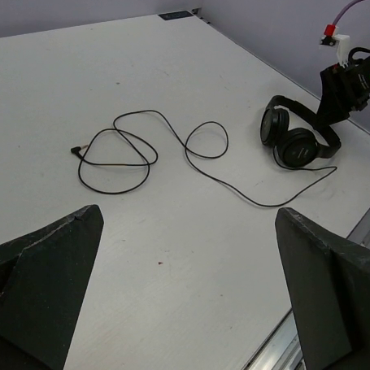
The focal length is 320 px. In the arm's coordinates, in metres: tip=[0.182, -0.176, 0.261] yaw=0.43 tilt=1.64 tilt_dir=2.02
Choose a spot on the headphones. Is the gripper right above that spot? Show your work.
Headphones: at (295, 138)
Spot straight below the gripper: (134, 356)
Gap right in the image ≈ 0.210 m
Gap up in the image ≈ 0.323 m
Image right, in the arm's axes = (cos(yaw), sin(yaw)) = (cos(0.43), sin(0.43)) = (0.909, 0.417)
Image up, in the arm's axes = (-sin(yaw), cos(yaw)) = (-0.417, 0.909)
Move = gap right × image right + gap up × image up = 0.210 × (0.909, 0.417) + 0.323 × (-0.417, 0.909) = (0.056, 0.381) m
Target = tip + move = (0.182, -0.176) + (0.056, 0.381) = (0.238, 0.205) m
Length of the move = √(0.056² + 0.381²) = 0.385 m
Lined up (within 0.02 m)? 0.385 ≥ 0.02, so no
